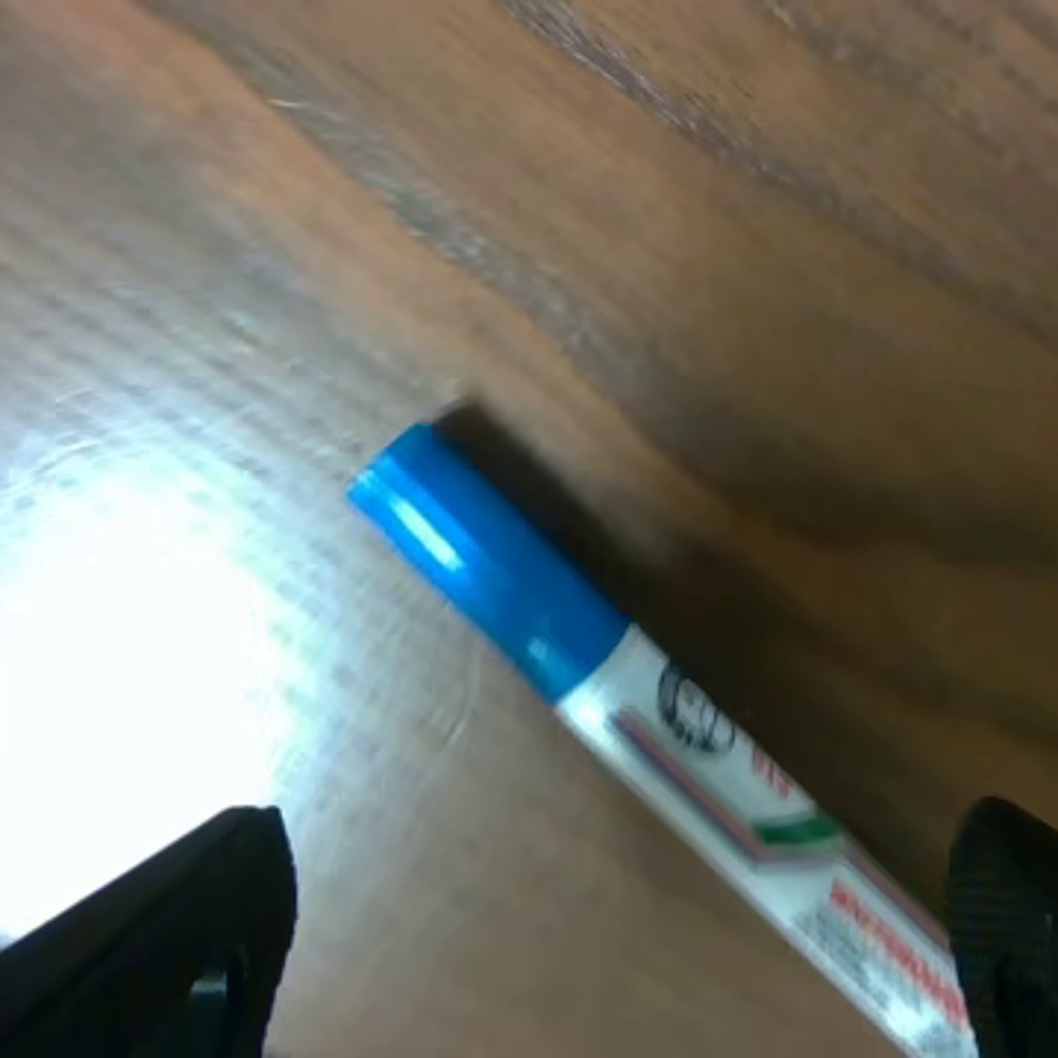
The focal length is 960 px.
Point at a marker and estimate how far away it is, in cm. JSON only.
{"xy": [668, 745], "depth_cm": 12.2}
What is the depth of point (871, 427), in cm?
12.9
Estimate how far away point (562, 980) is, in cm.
14.3
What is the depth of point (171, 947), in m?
0.075
